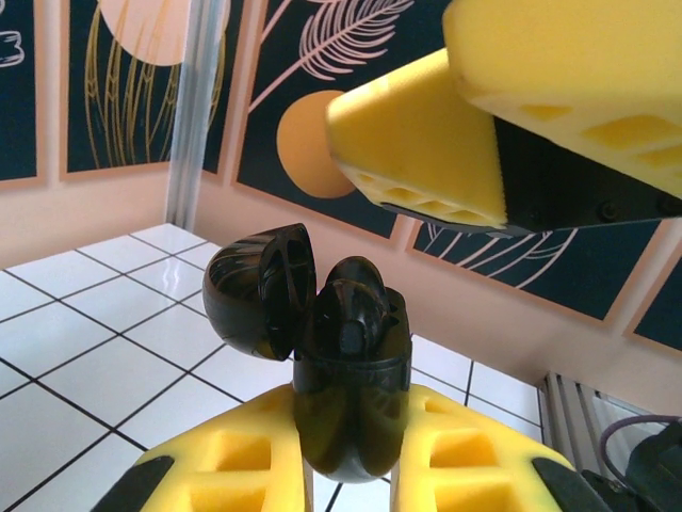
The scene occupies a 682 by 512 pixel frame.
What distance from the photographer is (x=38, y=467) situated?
32.8 cm

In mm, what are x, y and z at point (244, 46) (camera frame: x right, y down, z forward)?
(-160, -358, 708)

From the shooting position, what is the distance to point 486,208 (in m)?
0.12

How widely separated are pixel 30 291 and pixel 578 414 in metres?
0.74

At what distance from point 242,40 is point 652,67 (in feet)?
2.51

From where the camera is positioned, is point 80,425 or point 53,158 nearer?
point 80,425

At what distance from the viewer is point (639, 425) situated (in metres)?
0.61

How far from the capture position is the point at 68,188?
1.974 feet

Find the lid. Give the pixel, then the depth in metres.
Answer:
(261, 288), 0.068 metres

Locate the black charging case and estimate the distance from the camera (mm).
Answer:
[352, 373], 64 mm

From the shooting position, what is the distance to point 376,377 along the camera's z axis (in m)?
0.07

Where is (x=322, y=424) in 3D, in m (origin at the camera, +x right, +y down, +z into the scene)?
(-0.003, 0.026, 0.067)

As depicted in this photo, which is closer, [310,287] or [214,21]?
[310,287]

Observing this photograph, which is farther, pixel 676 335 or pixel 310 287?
pixel 676 335

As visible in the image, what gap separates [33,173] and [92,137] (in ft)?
0.32

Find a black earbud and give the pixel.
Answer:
(357,299)

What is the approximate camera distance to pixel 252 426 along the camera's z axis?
0.231ft

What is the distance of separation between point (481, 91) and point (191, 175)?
807mm

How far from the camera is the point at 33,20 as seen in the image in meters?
0.48

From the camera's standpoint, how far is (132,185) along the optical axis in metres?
0.71
